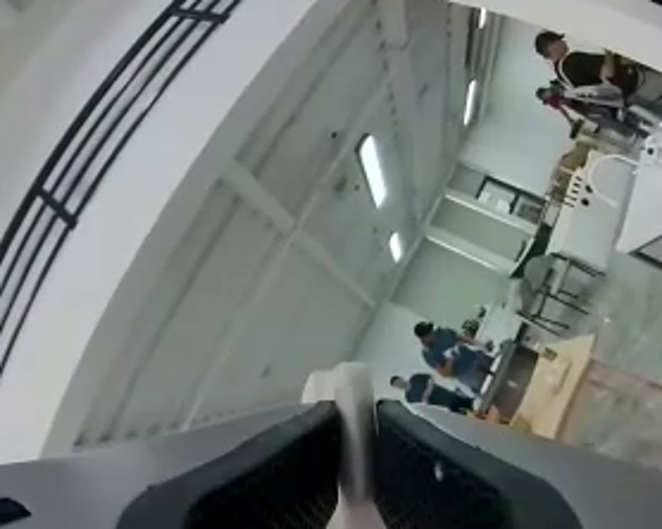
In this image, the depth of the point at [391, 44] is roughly 271.6 centimeters.
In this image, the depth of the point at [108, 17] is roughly 251.6 centimeters.
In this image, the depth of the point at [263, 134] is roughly 204.9 centimeters.
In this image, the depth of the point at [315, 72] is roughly 217.1 centimeters.
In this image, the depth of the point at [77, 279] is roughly 143.1 centimeters.
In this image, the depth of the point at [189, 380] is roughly 250.0 centimeters.
